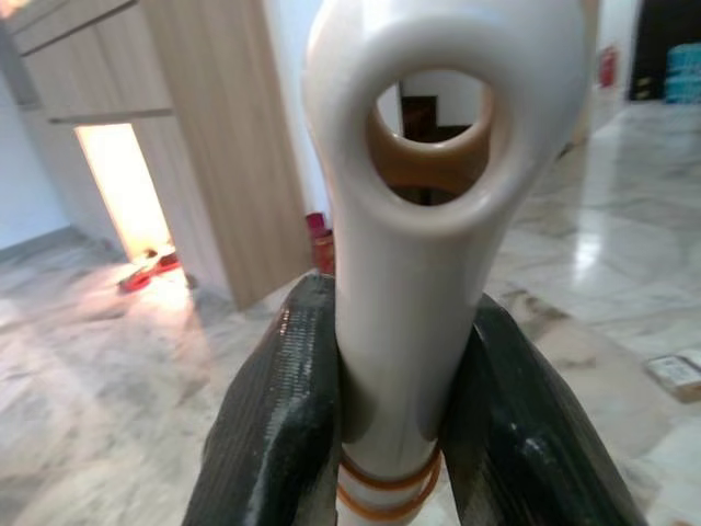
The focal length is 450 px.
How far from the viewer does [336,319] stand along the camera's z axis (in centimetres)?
6.9

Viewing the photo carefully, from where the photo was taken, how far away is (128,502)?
37.80 inches

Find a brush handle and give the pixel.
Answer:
(406,230)

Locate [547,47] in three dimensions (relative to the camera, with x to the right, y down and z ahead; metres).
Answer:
(0.023, -0.025, 0.052)

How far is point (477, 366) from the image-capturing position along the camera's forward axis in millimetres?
69

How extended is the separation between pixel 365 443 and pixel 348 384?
0.046ft

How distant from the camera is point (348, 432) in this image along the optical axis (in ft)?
0.251

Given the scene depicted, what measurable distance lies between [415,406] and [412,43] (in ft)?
0.170

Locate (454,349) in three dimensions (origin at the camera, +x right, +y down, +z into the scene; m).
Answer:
(0.015, 0.013, 0.065)

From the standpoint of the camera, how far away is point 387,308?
0.194 feet

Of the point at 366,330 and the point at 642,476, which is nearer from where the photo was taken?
the point at 366,330

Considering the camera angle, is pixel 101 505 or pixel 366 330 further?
pixel 101 505

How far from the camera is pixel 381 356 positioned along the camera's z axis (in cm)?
6.4

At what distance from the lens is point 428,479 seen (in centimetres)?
8.9

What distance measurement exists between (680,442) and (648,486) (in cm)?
13.2

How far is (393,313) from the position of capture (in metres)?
0.059

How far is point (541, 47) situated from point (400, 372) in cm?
4.6
